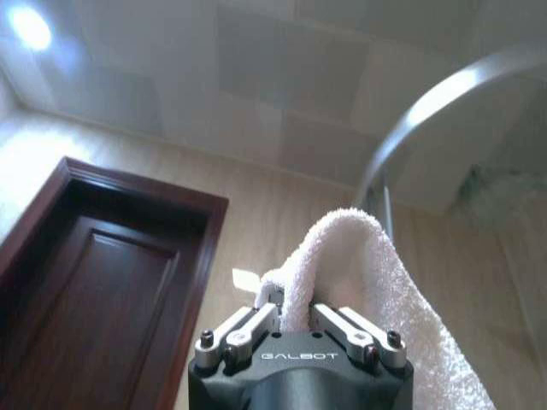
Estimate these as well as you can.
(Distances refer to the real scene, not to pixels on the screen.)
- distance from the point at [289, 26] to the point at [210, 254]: 75cm
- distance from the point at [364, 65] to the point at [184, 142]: 93cm
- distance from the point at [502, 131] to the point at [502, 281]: 54cm
